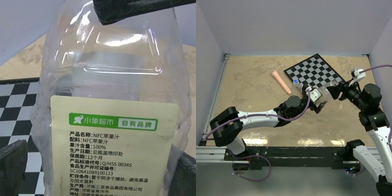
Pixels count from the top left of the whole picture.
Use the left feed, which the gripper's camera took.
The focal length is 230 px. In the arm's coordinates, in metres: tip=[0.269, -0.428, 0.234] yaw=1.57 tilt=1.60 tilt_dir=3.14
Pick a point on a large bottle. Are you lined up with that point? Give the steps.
Large bottle: at (114, 73)
Where the gripper would land if it went straight down: (92, 148)
Gap right in the picture ≈ 0.021 m
Gap up in the picture ≈ -0.003 m
Picture right, in the arm's axes = (cos(yaw), sin(yaw)) = (cos(1.57), sin(1.57)) = (0.001, 1.000)
Picture up, in the arm's axes = (-sin(yaw), cos(yaw)) = (-1.000, 0.001)
Move = gap right × picture right + gap up × picture up = 0.021 × (0.001, 1.000) + (-0.003) × (-1.000, 0.001) = (0.003, 0.021) m
Goal = tip + move = (0.269, -0.428) + (0.003, 0.021) = (0.272, -0.407) m
Distance to move = √(0.003² + 0.021²) = 0.021 m
Lined up (within 0.02 m)? 0.021 ≥ 0.02, so no
